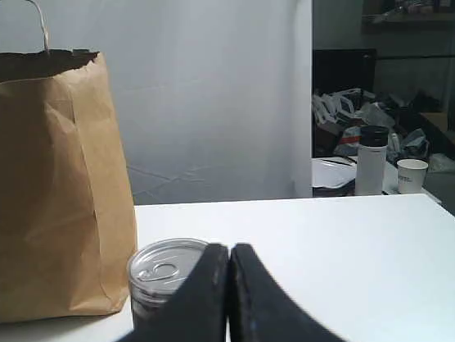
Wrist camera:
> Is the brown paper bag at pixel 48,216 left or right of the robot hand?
left
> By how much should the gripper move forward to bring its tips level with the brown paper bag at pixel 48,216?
24.2 cm
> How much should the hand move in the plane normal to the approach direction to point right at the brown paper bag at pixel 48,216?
16.1 cm left, then 8.9 cm down
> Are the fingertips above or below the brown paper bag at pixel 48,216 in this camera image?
below
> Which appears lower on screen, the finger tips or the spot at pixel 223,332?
the spot at pixel 223,332
